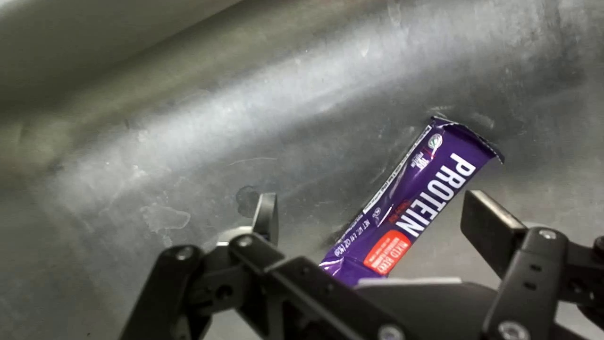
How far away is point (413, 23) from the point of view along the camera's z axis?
0.645 ft

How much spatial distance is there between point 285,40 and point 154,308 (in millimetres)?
166

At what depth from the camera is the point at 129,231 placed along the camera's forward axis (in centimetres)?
25.8

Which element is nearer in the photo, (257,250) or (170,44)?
(257,250)

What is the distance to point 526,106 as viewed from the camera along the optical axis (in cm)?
20.5

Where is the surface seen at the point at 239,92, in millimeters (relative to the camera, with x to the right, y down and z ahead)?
(-42, -47, 219)

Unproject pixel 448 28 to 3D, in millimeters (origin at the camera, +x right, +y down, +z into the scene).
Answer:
(81, -78, 196)

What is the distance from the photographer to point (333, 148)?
0.744ft

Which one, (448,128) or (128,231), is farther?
(128,231)

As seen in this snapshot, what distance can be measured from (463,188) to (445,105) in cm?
5.8

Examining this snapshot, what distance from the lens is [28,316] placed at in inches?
7.72

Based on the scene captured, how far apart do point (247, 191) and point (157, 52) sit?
4.15 inches

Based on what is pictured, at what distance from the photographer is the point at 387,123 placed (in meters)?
0.218

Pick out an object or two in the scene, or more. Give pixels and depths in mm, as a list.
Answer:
- protein bar (409, 203): 213 mm

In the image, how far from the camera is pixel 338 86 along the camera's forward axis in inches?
8.37

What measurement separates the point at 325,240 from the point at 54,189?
7.59 inches

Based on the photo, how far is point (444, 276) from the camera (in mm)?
250

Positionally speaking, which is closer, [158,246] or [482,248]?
[482,248]
